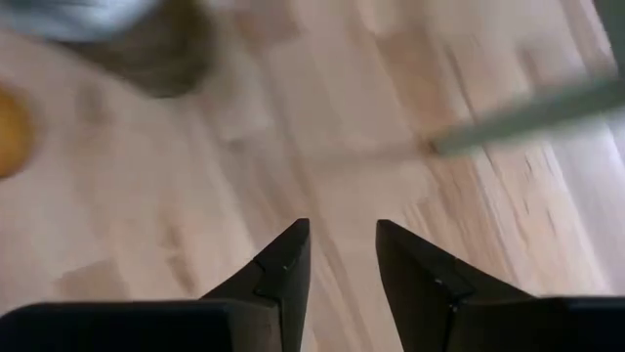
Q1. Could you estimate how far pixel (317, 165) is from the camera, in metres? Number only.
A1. 0.222

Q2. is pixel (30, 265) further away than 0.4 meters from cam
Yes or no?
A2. no

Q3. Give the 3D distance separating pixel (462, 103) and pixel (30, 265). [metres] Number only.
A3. 0.322

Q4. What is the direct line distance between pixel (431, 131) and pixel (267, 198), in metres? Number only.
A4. 0.125

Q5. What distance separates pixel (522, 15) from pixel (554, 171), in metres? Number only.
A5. 0.115

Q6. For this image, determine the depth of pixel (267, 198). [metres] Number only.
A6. 0.221

